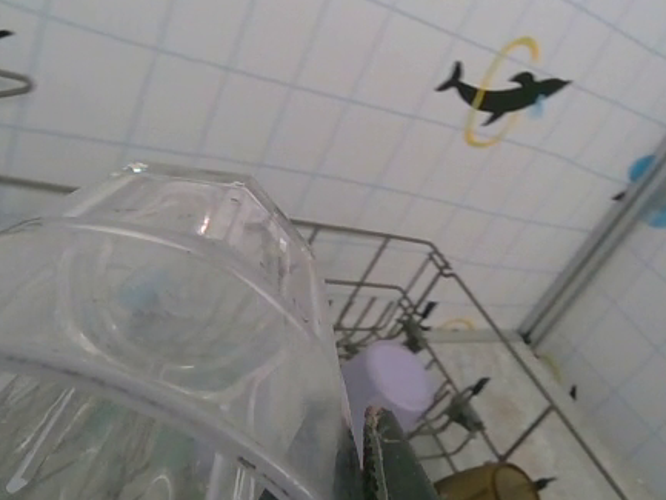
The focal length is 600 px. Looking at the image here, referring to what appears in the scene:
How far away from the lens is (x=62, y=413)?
139 mm

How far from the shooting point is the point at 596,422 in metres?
0.906

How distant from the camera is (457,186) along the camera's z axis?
2.327ft

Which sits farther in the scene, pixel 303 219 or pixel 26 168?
pixel 303 219

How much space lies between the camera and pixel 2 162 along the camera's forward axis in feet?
1.521

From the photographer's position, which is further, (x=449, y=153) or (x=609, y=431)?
(x=609, y=431)

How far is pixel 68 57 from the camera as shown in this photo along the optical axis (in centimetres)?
43.5

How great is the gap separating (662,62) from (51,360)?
0.820 metres

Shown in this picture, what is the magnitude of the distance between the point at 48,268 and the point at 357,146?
536 millimetres

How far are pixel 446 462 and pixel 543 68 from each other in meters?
0.436

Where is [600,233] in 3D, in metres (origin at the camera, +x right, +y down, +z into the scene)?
(0.401, -0.025, 0.896)

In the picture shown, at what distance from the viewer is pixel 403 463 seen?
0.074 m

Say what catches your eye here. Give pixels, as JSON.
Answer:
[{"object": "clear cup", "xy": [157, 371]}]

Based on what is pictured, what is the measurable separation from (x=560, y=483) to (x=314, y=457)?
0.714 meters

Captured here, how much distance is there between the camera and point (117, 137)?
19.38 inches

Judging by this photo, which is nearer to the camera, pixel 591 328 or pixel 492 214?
pixel 492 214

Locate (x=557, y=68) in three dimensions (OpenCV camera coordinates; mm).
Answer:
(247, -200, 654)

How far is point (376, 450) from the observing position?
79 millimetres
